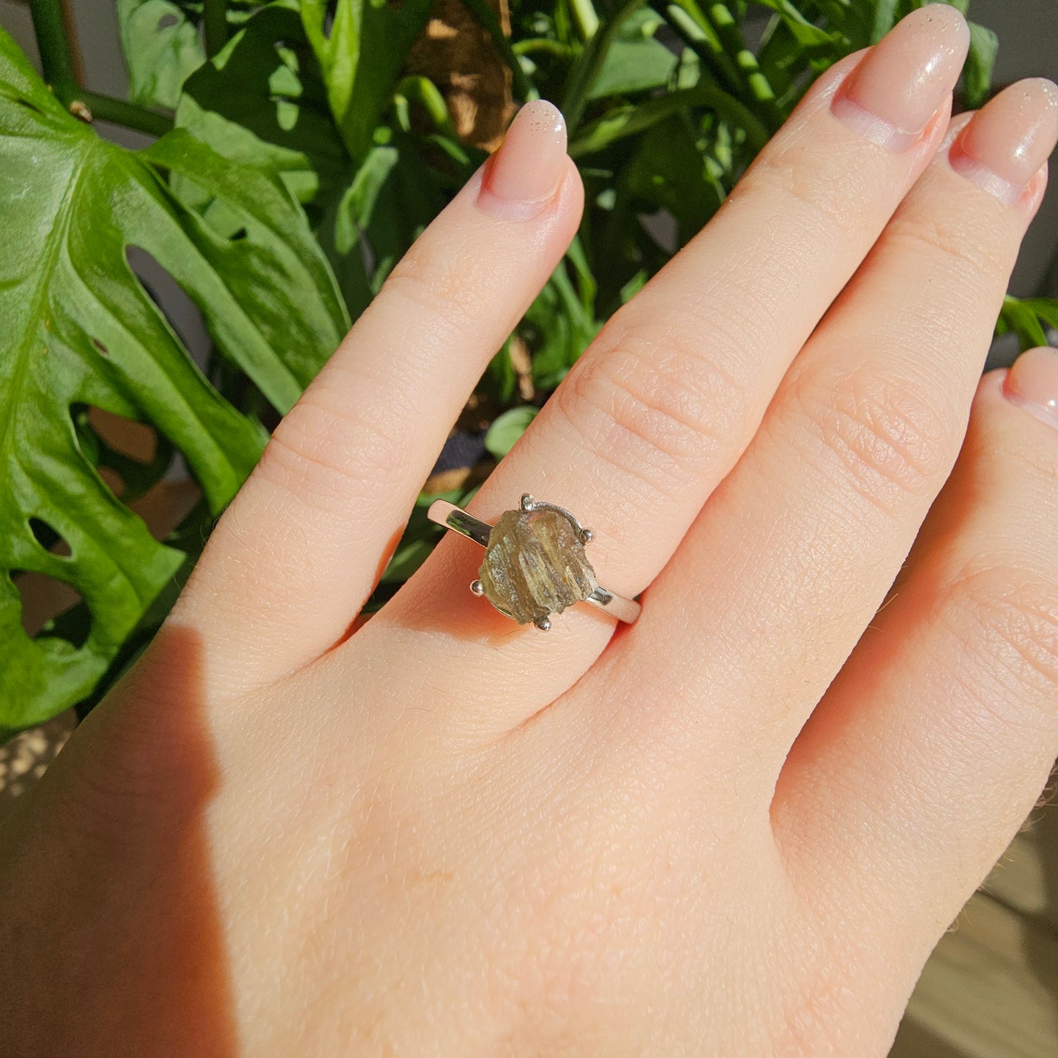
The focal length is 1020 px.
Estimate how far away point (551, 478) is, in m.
0.093
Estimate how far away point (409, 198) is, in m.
0.125
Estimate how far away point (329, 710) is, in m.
0.091
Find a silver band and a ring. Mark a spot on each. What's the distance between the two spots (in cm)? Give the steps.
Silver band: at (482, 537), depth ≈ 8.8 cm
Ring: at (534, 561), depth ≈ 8.3 cm
Difference in the image plane ≈ 0.5 cm
Depth difference = 8.8 − 8.3 = 0.5 cm
Straight-line distance = √(difference in the image plane² + depth difference²) = √(0.5² + 0.5²) = 0.7 cm
